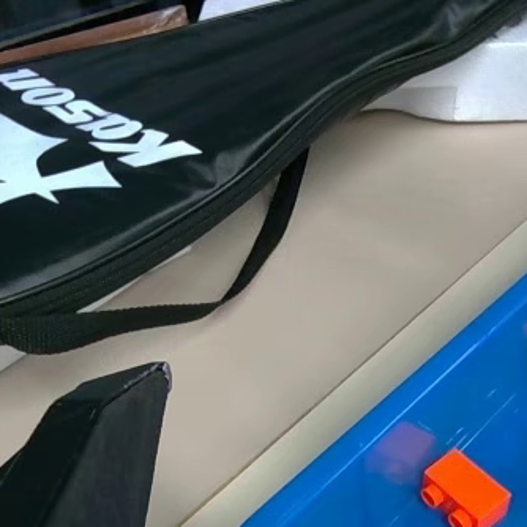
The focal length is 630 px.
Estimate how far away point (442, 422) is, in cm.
23.9
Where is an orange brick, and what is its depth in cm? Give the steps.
Location: (458, 486)
Endpoints: (431, 465), (496, 523)
Size in pixels = sqrt((496 - 431)^2 + (523 - 465)^2) = 87 px
Physical size ≈ 3.2 cm
Depth = focal length * physical size / size in pixels = 630 * 3.2 / 87 = 23.2 cm
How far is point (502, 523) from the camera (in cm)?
23.8
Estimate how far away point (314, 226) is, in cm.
39.6
